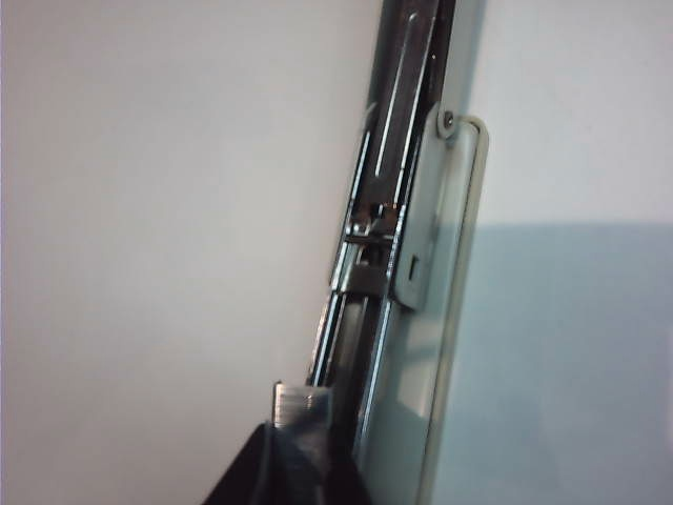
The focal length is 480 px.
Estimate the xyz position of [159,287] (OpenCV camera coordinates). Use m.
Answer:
(-0.066, 0.013, 0.174)

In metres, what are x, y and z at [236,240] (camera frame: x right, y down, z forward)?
(-0.037, -0.004, 0.165)

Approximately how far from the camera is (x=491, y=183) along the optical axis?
13.3cm

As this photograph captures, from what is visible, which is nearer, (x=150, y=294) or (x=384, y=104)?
(x=384, y=104)

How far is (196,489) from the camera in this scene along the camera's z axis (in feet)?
0.491

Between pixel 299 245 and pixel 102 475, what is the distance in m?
0.105

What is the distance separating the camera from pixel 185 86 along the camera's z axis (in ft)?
0.628

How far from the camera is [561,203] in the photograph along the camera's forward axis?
12.5cm

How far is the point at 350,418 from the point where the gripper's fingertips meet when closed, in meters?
0.018

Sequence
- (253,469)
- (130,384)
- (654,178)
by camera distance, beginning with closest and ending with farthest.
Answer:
1. (253,469)
2. (654,178)
3. (130,384)

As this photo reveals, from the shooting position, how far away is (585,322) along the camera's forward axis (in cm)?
11.7

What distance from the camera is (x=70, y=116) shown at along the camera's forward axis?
21.6 centimetres

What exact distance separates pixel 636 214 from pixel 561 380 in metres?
0.045

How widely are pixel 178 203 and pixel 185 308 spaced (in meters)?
0.040

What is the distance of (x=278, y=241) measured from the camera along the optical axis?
0.158 meters

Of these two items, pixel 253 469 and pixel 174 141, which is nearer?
pixel 253 469

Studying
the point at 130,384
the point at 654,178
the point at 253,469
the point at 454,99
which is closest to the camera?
the point at 253,469

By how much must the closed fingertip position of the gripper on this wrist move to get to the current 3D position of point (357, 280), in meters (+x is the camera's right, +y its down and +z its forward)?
(0.012, -0.030, 0.021)

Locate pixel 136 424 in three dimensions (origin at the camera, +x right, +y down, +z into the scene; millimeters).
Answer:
(-71, 59, 164)

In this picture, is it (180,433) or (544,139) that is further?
(180,433)

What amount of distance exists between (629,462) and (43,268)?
0.215 m

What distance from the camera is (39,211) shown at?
0.691ft

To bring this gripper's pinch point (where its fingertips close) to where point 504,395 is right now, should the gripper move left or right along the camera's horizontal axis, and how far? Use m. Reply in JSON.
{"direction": "right", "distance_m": 0.049}

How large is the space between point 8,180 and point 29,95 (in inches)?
1.73

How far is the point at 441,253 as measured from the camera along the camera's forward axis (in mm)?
129

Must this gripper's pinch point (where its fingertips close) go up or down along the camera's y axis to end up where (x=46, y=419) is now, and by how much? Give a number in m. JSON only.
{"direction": "down", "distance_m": 0.027}

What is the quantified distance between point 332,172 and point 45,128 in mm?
153
